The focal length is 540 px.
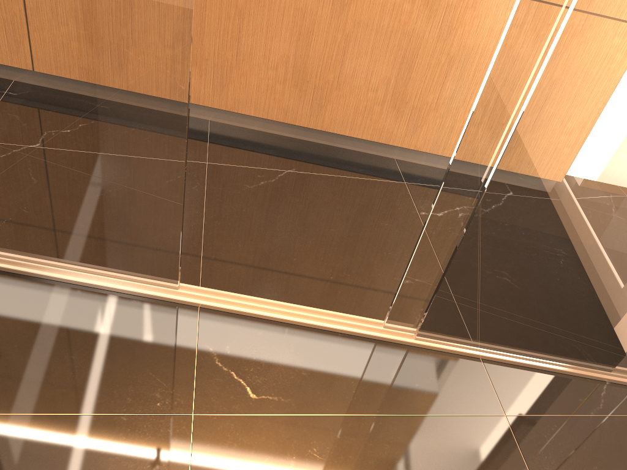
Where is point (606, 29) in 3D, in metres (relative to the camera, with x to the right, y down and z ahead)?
(0.67, -0.47, 1.24)

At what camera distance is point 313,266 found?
2.16 meters

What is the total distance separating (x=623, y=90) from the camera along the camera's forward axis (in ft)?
4.34

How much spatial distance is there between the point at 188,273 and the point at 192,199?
1.49 feet

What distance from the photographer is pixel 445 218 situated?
5.36ft

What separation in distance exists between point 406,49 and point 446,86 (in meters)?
0.27

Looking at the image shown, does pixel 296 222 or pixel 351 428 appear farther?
pixel 296 222

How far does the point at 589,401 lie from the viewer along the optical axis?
1.89m

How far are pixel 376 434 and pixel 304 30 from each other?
1794mm

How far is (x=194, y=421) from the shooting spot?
1.55 meters

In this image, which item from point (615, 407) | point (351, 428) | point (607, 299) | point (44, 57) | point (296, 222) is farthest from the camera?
point (296, 222)

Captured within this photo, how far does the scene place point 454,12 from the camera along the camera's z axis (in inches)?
95.2

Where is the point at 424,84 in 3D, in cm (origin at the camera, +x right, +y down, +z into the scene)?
(54, -73, 263)

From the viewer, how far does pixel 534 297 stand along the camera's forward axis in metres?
1.77

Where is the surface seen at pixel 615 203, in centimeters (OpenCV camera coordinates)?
(85, -9, 152)

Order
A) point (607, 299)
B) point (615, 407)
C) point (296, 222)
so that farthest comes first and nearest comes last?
point (296, 222) → point (615, 407) → point (607, 299)

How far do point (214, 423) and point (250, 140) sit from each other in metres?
1.62

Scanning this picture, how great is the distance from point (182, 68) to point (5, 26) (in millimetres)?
444

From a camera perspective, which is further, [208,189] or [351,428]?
[208,189]

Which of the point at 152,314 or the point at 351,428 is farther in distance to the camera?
the point at 152,314

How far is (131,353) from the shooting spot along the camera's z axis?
5.52 feet

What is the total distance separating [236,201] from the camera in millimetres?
2384

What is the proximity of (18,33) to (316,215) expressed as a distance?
136 cm
